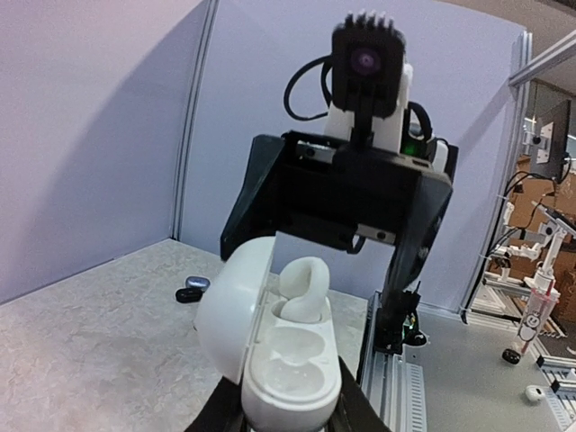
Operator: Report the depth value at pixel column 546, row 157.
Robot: 62.2 centimetres
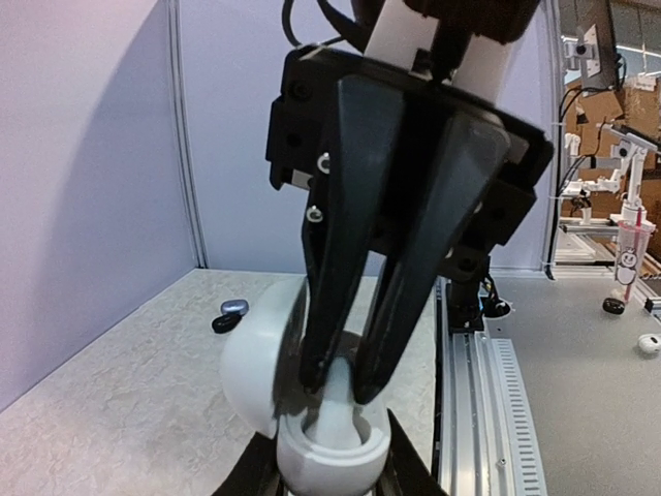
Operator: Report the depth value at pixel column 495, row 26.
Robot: 7.2 centimetres
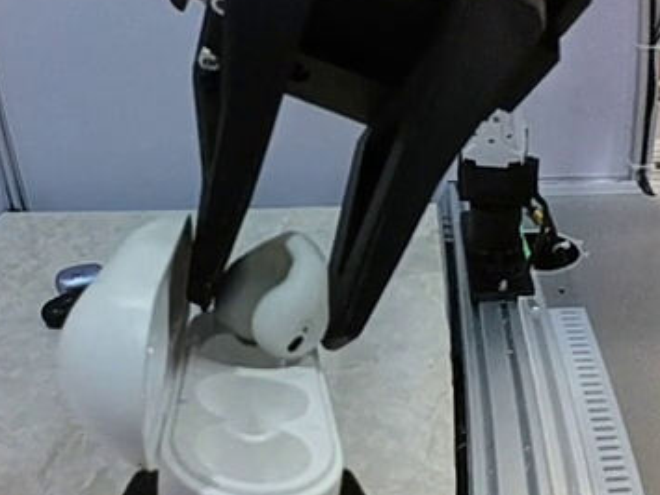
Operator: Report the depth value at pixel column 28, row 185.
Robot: 102.0 centimetres
